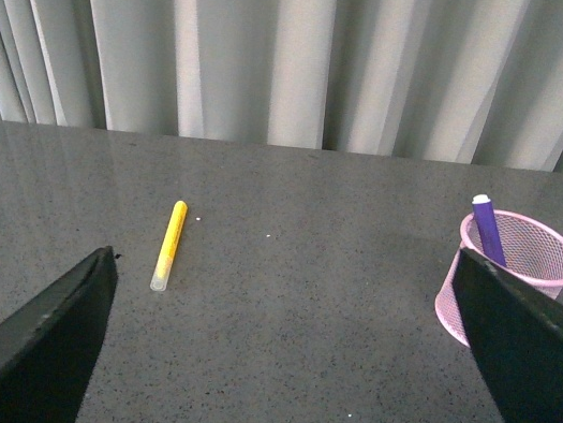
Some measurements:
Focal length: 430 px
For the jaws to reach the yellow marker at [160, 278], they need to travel 8.9 cm left, 23.1 cm down and 23.8 cm forward.
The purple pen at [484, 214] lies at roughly 36.4 cm from the camera.
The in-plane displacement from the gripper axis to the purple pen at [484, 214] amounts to 19.9 cm right and 14.2 cm down.
